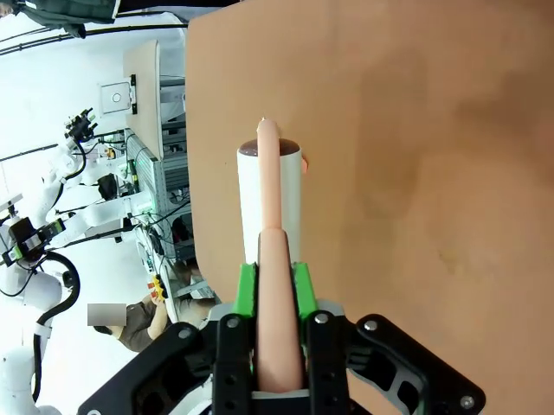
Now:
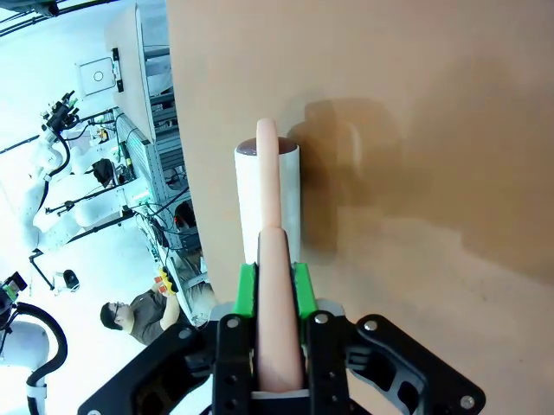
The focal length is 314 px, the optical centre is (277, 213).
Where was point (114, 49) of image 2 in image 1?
[132, 75]
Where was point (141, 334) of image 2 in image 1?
[129, 339]
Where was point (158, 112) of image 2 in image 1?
[165, 137]
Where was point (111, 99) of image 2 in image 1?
[123, 121]
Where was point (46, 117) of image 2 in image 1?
[68, 126]
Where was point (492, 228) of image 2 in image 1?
[311, 160]
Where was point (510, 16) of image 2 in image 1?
[309, 72]
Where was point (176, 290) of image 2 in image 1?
[166, 297]
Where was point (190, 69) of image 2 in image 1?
[196, 99]
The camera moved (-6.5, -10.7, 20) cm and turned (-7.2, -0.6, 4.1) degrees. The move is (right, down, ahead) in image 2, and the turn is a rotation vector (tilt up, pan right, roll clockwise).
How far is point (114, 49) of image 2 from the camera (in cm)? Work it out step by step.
Same point in image 1: (132, 75)
Lens distortion: too large to triangulate
Estimated depth ≈ 140.8 cm
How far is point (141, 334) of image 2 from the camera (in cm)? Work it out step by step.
Same point in image 1: (129, 339)
Lens distortion: too large to triangulate
Estimated depth ≈ 212.6 cm
